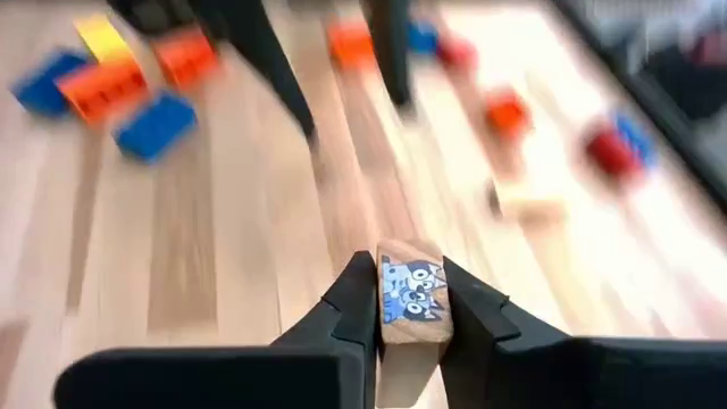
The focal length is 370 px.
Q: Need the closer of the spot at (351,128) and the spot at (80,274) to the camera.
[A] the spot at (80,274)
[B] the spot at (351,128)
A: [A]
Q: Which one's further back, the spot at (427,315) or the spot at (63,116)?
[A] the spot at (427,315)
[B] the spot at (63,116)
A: [B]
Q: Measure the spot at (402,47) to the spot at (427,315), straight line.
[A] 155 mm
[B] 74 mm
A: [A]
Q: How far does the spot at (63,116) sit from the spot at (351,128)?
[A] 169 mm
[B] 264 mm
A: [B]
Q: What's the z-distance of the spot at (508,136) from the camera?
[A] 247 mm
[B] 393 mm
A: [B]
